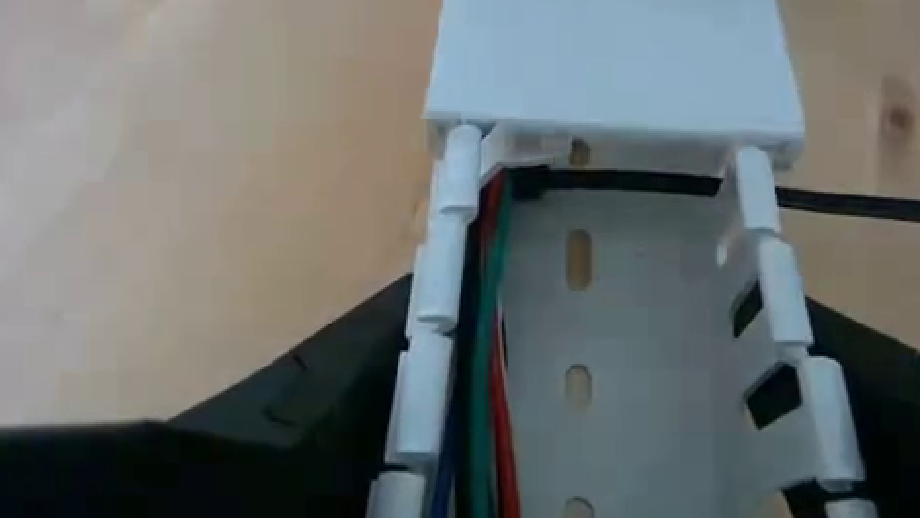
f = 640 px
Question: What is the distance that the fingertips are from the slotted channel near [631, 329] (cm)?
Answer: 0.9 cm

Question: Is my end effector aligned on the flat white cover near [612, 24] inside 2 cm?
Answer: no

